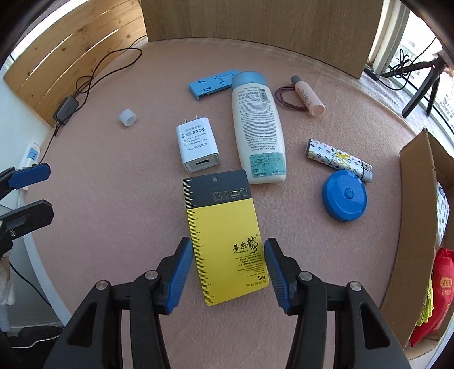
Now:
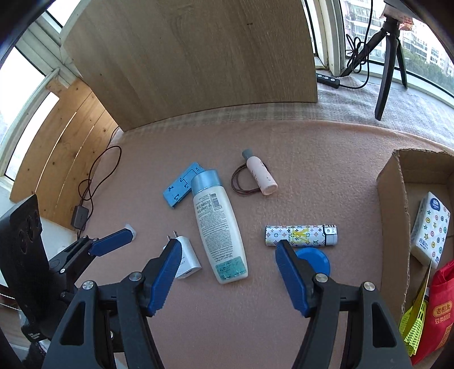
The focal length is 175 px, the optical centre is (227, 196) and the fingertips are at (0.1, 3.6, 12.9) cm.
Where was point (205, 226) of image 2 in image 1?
[247, 111]
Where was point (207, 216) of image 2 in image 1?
[252, 104]
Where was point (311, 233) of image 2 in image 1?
[352, 160]
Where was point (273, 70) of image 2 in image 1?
[335, 37]
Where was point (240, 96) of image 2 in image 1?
[293, 43]
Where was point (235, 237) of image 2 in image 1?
[278, 134]
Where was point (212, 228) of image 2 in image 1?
[256, 115]
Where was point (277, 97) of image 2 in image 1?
[327, 59]
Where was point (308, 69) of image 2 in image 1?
[363, 52]
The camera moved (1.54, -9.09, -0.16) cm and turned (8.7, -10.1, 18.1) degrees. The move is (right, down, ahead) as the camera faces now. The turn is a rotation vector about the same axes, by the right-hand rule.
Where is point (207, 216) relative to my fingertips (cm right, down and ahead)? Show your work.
Match in image 1: (252, 104)
Lens distortion: too large to triangulate
Depth by eye ~ 20.3 cm
Right of the camera = (x - centre x) * depth / focal length = (207 - 227) * 20.3 / 175 = -2.3 cm
Down from the camera = (y - centre y) * depth / focal length = (216 - 196) * 20.3 / 175 = 2.3 cm
Offset = (right, down, depth) - fingertips = (-2.3, 2.3, 20.3) - (0.1, 3.6, 12.9) = (-2.4, -1.3, 7.4) cm
Between the fingers? no
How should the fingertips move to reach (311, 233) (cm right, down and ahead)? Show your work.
Match in image 1: (352, 160)
Lens distortion: too large to triangulate
Depth by eye ~ 16.7 cm
Right of the camera ~ 8.8 cm
Down from the camera ~ 3.8 cm
Offset = (right, down, depth) - fingertips = (8.8, 3.8, 16.7) - (0.1, 3.6, 12.9) = (8.7, 0.2, 3.8) cm
Between the fingers? no
